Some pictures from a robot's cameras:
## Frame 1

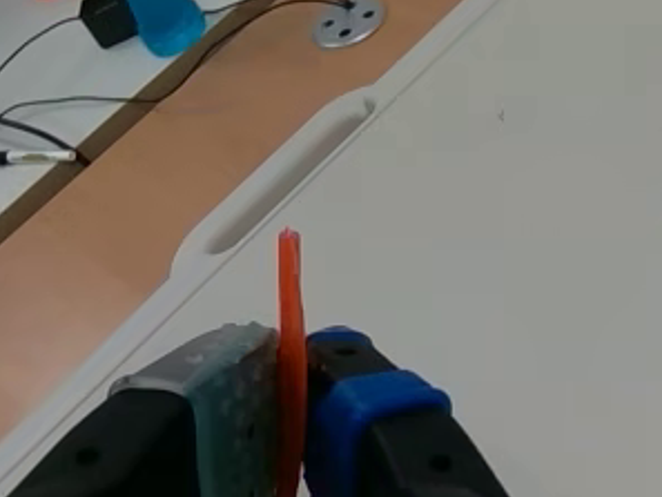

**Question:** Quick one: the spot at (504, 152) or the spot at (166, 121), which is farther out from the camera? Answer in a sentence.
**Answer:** The spot at (166, 121) lies farther out.

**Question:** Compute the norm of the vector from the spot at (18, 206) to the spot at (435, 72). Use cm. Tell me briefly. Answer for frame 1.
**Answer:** Around 58.8cm.

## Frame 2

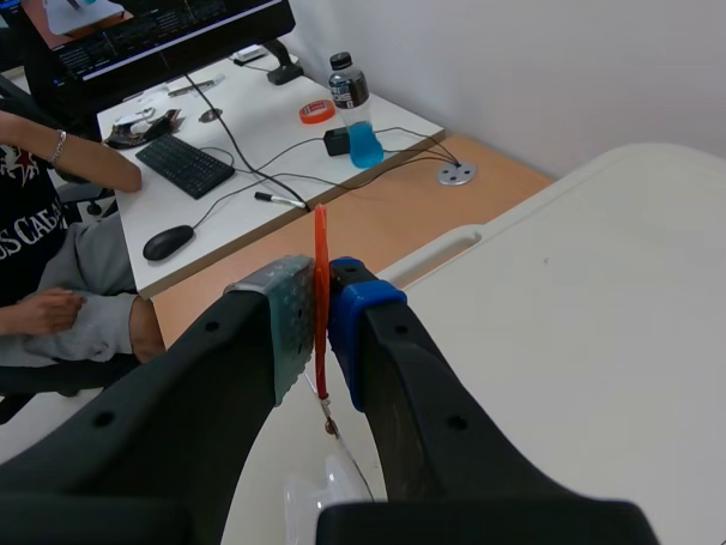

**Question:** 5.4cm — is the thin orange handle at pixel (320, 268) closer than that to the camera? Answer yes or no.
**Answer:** No

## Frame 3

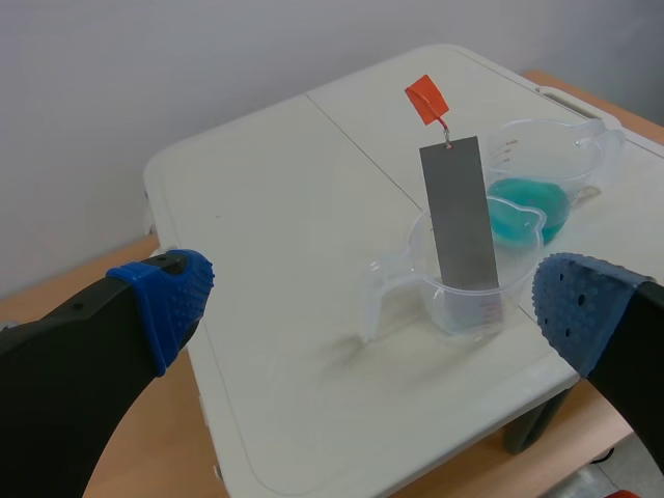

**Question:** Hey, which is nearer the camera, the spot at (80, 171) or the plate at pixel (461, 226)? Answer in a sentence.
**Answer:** The plate at pixel (461, 226) is closer to the camera.

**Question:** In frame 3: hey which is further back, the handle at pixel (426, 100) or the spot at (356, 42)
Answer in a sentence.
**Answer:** The spot at (356, 42) is farther.

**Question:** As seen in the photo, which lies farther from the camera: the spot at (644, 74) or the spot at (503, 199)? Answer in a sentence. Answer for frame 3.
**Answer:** The spot at (644, 74) is the farther one.

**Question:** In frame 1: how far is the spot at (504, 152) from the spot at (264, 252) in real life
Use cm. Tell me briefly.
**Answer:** About 10.6cm apart.

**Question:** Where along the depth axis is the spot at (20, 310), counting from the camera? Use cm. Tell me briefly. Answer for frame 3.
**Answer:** Roughly 73.6cm.

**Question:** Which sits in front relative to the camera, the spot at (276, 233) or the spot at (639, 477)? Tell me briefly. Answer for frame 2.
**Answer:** The spot at (639, 477), it seems.

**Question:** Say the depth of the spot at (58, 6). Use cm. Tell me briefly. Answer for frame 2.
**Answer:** Roughly 100.0cm.

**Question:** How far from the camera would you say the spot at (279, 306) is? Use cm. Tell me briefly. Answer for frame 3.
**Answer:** Depth: 38.2cm.

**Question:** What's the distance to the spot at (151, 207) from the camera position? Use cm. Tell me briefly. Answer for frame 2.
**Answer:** Roughly 107.8cm from the viewpoint.

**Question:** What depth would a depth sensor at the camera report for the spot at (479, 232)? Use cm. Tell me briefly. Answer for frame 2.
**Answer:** Somewhere near 43.2cm.

